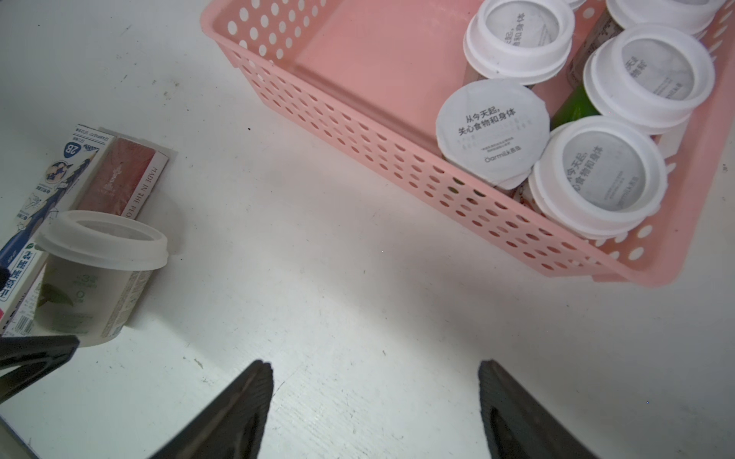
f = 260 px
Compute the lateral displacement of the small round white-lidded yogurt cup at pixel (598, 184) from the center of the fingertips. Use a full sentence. The lateral shift required before the jaws line up with the small round white-lidded yogurt cup at pixel (598, 184) is 13.9 centimetres to the right.
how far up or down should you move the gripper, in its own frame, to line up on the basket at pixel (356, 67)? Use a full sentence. Viewed through the wrist-mounted camera, the basket is displaced vertically from the gripper's boresight by 10.8 centimetres up.
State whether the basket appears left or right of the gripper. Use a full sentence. Relative to the gripper, the basket is on the left.
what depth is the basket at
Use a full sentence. The estimated depth of the basket from the camera is 27.3 centimetres.
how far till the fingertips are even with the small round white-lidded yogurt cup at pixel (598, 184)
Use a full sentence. The along-axis distance from the fingertips to the small round white-lidded yogurt cup at pixel (598, 184) works out to 9.0 centimetres.
